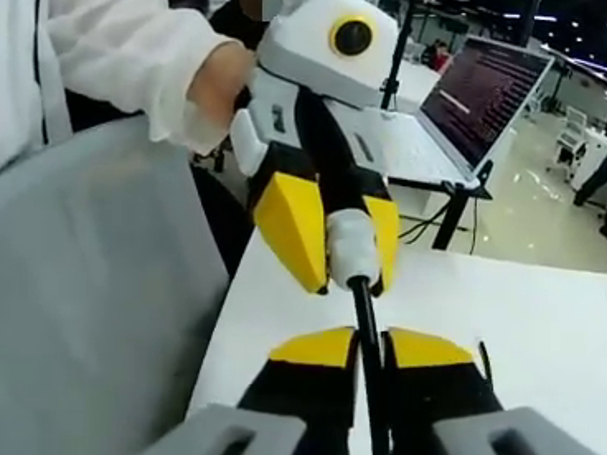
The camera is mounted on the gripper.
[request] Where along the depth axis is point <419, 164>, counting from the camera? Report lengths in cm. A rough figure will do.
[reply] 54 centimetres
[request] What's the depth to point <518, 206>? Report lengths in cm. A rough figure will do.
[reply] 268 centimetres
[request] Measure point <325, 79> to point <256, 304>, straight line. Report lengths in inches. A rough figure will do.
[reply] 13 inches
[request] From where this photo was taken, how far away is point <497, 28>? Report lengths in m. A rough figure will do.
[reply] 3.65 metres
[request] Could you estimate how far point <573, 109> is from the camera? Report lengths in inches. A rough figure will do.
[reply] 126 inches
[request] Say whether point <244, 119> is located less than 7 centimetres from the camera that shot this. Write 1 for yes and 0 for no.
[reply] 0
